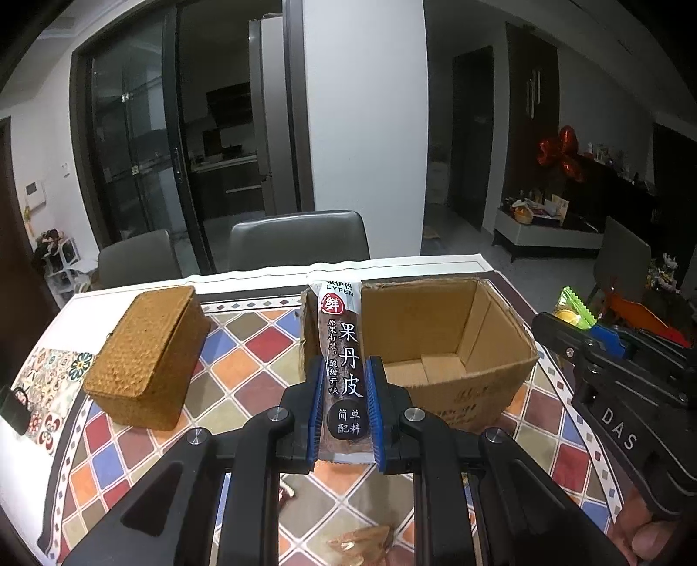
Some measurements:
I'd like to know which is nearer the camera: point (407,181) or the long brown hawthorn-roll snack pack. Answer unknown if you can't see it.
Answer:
the long brown hawthorn-roll snack pack
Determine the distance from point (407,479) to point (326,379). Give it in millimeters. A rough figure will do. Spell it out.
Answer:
two hundred fifty-one millimetres
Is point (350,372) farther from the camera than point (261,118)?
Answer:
nope
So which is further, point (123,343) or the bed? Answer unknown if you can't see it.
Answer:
unknown
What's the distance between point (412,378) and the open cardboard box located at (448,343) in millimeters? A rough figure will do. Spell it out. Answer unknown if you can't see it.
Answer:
seventy-nine millimetres
